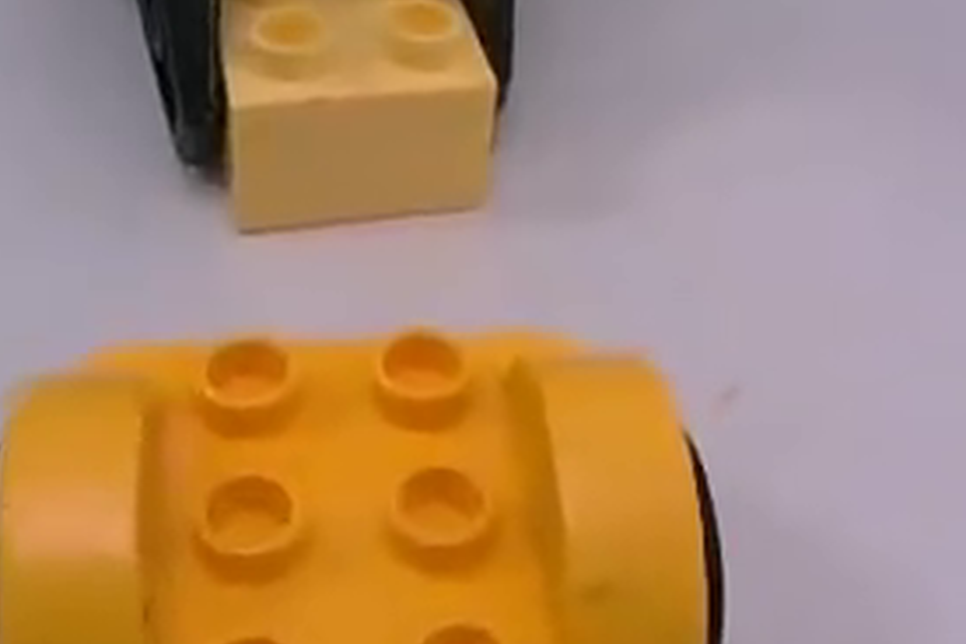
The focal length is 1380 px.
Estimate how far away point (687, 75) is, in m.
0.198
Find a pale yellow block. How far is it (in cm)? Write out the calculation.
Position in the image: (362, 92)
Endpoints: (228, 88), (486, 68)
Size in the image = sqrt((486 - 228)**2 + (88 - 68)**2) = 259 px
Real size ~ 3.1 cm
Depth = focal length * real size / size in the image = 1380 * 3.1 / 259 = 16.5 cm
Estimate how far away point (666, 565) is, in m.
0.107
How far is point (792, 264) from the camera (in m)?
0.172
